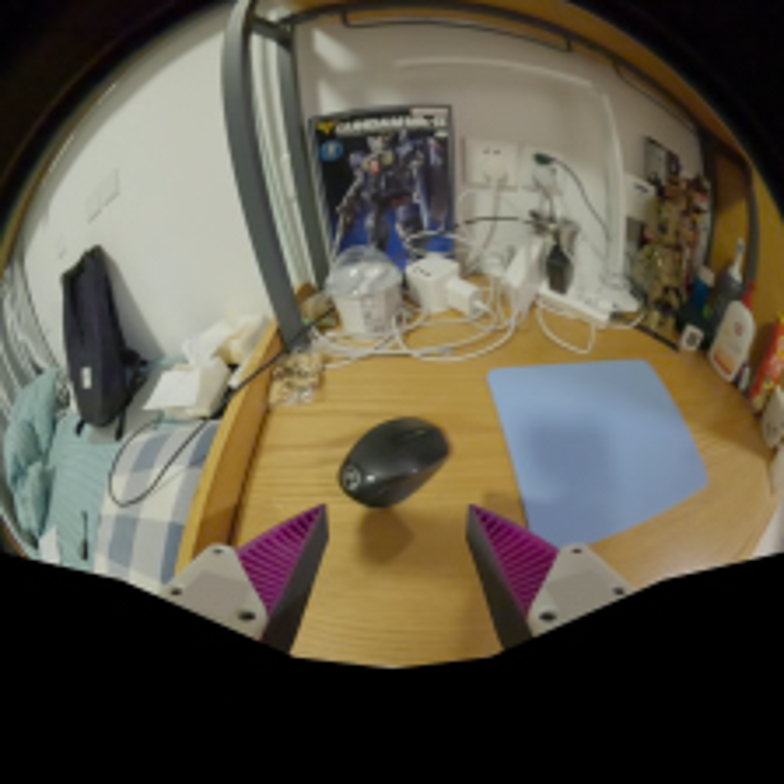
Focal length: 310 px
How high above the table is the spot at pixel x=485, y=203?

13.1 cm

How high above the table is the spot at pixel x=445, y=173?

19.5 cm

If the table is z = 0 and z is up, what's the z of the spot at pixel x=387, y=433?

3.5 cm

